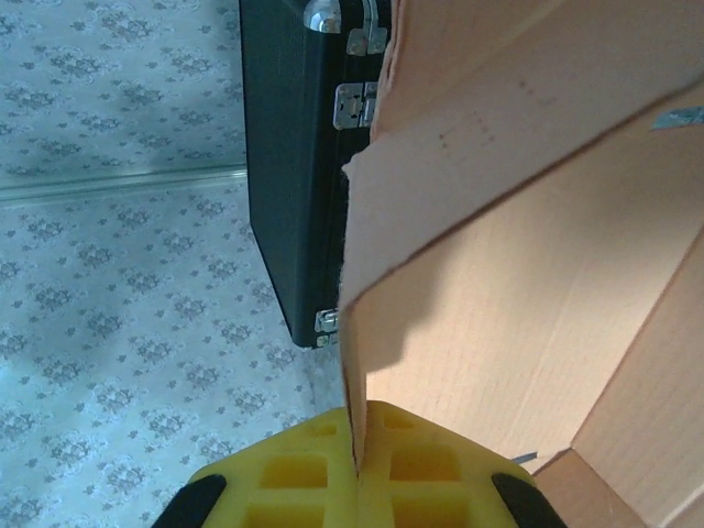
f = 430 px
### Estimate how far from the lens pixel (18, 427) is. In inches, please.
23.7 inches.

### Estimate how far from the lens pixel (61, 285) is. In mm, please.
670 millimetres.

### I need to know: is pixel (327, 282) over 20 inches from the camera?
No.

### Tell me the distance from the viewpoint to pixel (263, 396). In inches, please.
28.0 inches.

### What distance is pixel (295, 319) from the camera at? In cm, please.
37.8 centimetres.

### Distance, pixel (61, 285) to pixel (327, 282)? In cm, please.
55.0 centimetres.

